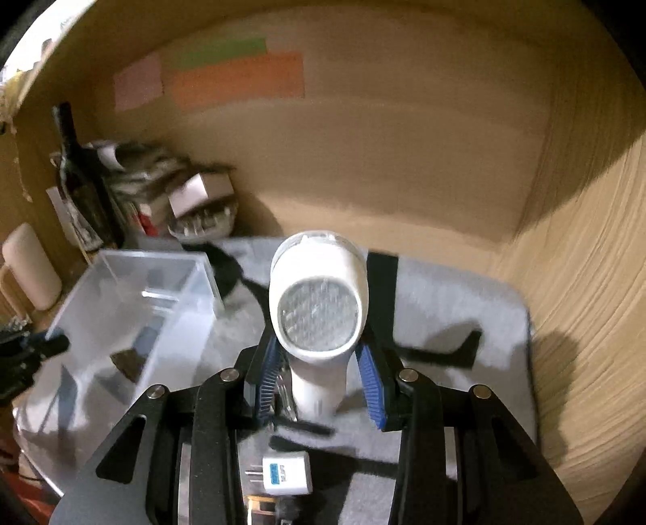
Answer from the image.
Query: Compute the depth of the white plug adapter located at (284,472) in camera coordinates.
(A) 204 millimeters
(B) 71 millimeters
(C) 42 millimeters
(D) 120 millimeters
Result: (D)
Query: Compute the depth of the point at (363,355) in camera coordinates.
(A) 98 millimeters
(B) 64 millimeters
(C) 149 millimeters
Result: (A)
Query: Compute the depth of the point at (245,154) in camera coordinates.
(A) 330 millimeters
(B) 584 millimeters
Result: (A)
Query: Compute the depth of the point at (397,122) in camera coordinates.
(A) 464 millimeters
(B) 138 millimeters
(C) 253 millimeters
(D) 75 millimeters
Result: (C)
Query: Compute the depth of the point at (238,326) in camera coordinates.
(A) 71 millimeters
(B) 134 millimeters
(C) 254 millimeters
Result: (C)
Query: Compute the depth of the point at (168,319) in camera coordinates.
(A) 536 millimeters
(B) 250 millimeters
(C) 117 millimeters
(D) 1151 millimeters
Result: (B)
